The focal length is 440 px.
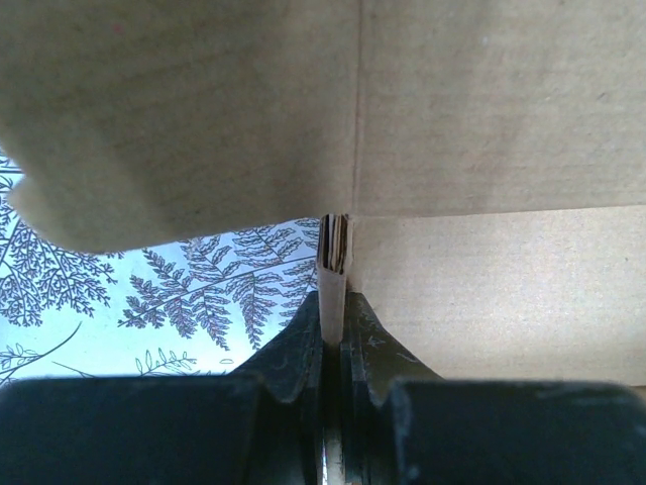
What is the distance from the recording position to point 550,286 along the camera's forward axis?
151 millimetres

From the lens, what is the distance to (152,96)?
8.6 cm

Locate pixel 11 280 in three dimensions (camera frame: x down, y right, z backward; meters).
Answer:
(0.013, -0.108, -0.156)

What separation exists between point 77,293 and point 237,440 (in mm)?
150

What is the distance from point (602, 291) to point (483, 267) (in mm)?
47

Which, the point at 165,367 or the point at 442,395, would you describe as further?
the point at 165,367

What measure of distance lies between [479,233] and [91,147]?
0.11 meters

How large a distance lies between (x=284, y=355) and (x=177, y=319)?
3.40 inches

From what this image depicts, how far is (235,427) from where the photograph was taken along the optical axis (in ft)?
0.10

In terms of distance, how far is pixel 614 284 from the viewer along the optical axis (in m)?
0.15

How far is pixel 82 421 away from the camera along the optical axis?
32 mm

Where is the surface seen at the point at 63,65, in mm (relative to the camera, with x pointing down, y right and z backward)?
(-33, -48, -83)

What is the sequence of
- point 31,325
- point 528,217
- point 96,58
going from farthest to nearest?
point 31,325
point 528,217
point 96,58

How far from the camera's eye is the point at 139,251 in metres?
0.15

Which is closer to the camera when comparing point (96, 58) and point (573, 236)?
point (96, 58)

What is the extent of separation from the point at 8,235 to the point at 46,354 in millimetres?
47

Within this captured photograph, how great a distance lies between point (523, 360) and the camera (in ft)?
0.54

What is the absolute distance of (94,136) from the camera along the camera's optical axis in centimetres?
8.9

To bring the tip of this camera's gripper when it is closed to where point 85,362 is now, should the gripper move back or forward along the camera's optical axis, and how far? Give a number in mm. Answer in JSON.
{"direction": "forward", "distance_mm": 19}

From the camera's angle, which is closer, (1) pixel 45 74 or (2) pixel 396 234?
(1) pixel 45 74

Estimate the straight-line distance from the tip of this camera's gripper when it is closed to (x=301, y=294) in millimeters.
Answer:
16

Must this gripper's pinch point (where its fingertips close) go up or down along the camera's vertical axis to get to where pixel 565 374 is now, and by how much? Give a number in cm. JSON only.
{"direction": "down", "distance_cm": 3.3}

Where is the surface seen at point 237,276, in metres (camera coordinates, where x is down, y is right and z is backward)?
(0.012, -0.030, -0.154)

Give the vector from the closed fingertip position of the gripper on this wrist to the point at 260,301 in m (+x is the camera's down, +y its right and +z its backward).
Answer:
(0.001, -0.028, -0.009)

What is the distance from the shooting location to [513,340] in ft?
0.53

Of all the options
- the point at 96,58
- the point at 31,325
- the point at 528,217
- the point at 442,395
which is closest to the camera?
the point at 442,395

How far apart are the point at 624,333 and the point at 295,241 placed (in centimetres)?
13.1
